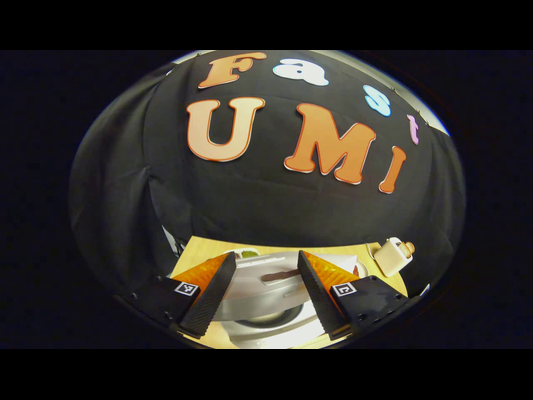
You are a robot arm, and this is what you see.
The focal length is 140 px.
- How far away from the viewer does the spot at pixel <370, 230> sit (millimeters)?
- 628 mm
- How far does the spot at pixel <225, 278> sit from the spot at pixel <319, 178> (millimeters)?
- 471 mm
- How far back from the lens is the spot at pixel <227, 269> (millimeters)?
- 116 mm
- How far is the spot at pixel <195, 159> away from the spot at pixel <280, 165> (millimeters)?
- 346 mm
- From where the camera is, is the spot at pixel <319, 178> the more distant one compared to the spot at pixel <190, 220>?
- No
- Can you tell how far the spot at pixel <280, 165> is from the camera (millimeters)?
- 449 mm
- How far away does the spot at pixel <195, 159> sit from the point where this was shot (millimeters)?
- 465 mm
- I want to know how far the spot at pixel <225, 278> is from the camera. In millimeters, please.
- 103 mm
